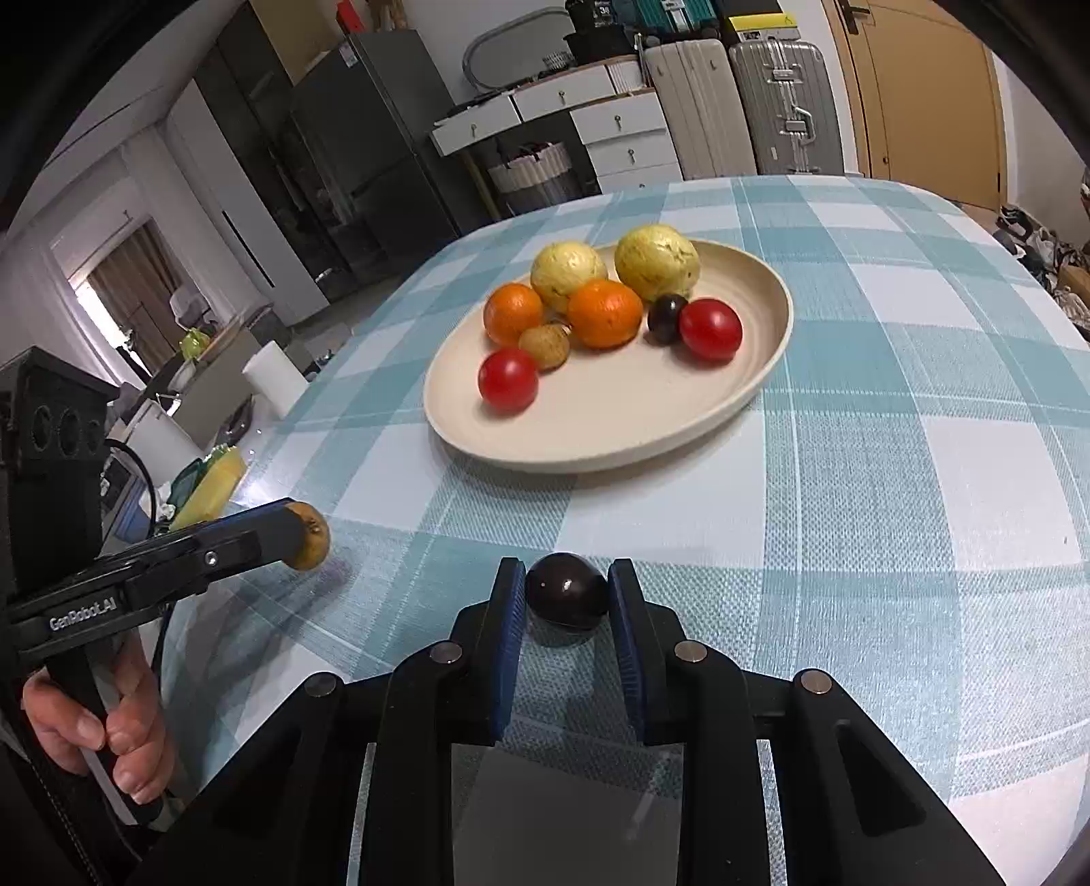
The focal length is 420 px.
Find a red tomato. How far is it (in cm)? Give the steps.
Position in the image: (505, 376)
Endpoints: (507, 347), (507, 411)
Span in pixels = 411 - 347 = 64 px
Physical span: about 3.2 cm
Depth = focal length * physical span / span in pixels = 420 * 3.2 / 64 = 21.0 cm
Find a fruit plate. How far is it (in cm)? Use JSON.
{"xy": [637, 401], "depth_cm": 18.7}
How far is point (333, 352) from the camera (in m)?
1.946
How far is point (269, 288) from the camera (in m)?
2.483
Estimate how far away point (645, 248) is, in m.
0.201
